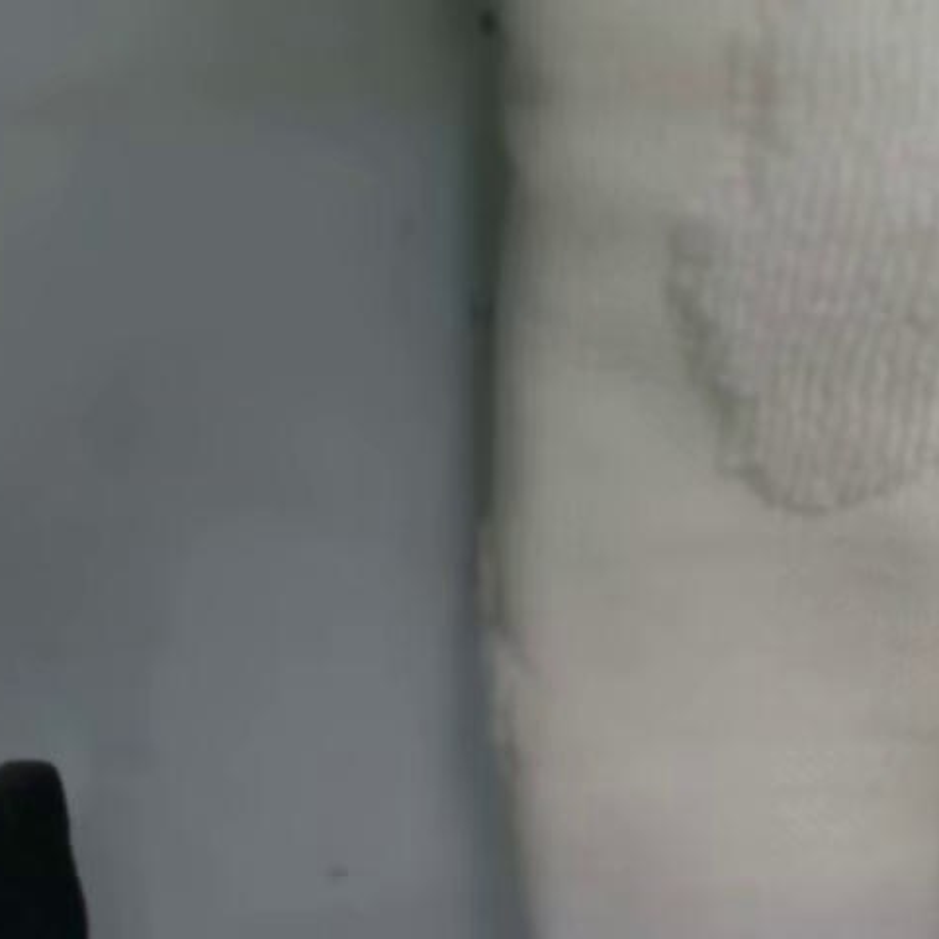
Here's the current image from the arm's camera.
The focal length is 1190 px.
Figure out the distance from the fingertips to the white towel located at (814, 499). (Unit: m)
The gap is 0.039 m.
